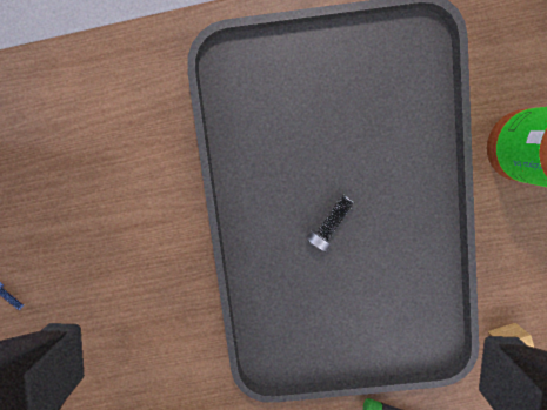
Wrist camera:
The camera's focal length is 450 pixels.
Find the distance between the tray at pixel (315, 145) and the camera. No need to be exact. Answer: 33 cm, roughly.
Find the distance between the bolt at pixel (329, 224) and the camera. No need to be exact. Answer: 32 cm, roughly.
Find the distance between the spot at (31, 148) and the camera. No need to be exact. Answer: 33 cm, roughly.
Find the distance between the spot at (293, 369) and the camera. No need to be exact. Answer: 35 cm, roughly.
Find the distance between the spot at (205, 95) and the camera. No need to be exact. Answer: 32 cm, roughly.
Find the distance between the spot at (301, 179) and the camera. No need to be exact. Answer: 33 cm, roughly.
